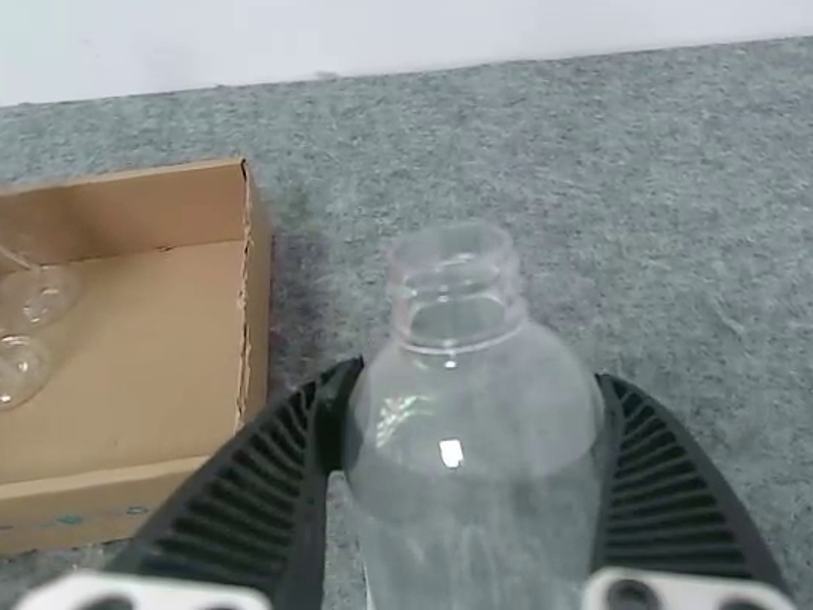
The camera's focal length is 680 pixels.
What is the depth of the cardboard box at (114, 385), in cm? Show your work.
True size ≈ 16.3 cm
Endpoints: (114, 175), (114, 538)
Apparent size = 538 - 175 = 363 px
Distance from the camera = focal length × true size / apparent size = 680 × 16.3 / 363 = 30.5 cm
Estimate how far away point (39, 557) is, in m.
0.264
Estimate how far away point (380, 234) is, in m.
0.370
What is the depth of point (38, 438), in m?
0.296
